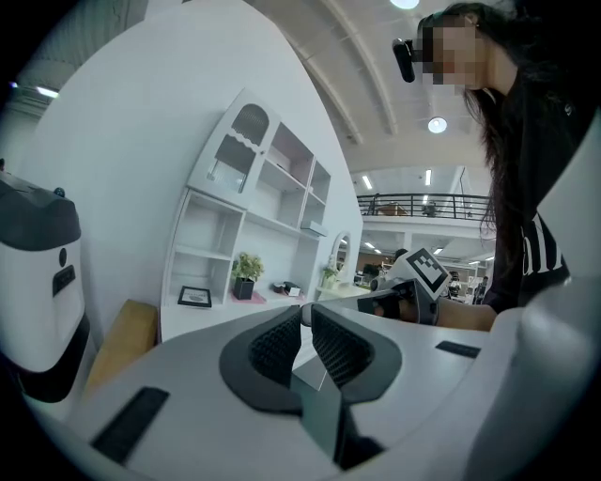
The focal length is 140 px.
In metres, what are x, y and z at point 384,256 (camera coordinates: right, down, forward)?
(3.741, 0.824, 5.880)

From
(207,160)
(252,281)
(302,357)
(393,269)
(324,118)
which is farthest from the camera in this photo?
(324,118)

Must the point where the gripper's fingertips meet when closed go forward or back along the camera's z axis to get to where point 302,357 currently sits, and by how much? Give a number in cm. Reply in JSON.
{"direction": "forward", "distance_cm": 45.4}

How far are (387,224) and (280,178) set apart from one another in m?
4.227

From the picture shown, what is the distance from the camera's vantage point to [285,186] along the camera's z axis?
1043mm

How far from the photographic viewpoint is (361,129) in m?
4.301

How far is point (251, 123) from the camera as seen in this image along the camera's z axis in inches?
24.58

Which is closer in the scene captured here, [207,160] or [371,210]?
[207,160]

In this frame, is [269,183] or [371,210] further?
[371,210]

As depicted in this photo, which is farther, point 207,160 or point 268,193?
point 268,193

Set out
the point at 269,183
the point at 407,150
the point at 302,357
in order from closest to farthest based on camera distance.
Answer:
the point at 302,357, the point at 269,183, the point at 407,150

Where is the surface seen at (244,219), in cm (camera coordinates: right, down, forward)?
(-40.3, -13.7, 94.9)

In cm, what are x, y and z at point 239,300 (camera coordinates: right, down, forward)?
(-37.8, 37.4, 78.3)

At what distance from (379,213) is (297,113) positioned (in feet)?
14.544

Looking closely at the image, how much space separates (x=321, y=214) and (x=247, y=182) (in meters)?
0.736

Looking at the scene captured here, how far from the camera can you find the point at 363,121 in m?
4.029

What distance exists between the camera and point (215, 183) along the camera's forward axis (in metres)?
0.550

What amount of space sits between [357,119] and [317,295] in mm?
5828

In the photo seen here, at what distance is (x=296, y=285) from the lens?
125.7 centimetres

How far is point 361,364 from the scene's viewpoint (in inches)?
2.23

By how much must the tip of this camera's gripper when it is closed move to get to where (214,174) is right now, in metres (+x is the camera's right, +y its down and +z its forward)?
(-0.398, -0.342, 0.433)

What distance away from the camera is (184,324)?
37.9cm

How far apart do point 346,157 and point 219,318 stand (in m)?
6.439

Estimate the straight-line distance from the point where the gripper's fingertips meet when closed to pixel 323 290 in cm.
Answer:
169.5

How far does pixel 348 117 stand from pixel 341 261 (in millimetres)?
5063

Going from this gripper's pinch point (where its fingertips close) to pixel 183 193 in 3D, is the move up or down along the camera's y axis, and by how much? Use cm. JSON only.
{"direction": "up", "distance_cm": 23.7}

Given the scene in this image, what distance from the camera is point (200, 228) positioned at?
0.726 m
